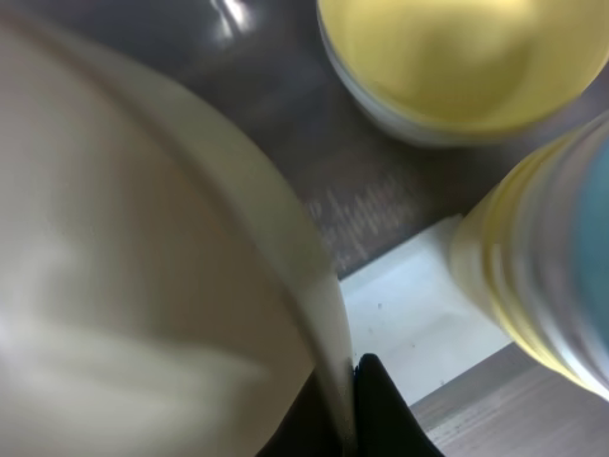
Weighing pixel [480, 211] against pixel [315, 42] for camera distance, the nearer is pixel [480, 211].
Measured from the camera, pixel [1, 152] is 5.0 inches away.
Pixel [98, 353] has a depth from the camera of 5.6 inches.
